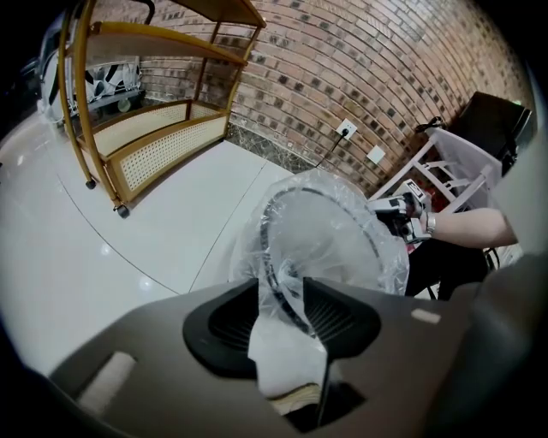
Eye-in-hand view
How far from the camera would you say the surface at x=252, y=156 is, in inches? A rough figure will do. Maybe 29 inches.
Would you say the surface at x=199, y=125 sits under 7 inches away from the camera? No.
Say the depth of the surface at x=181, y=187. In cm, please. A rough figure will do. I'd say 41 centimetres.
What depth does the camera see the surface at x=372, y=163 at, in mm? 670 millimetres or so.
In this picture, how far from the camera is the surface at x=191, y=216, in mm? Depth: 370 millimetres.
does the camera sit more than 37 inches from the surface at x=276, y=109 No.
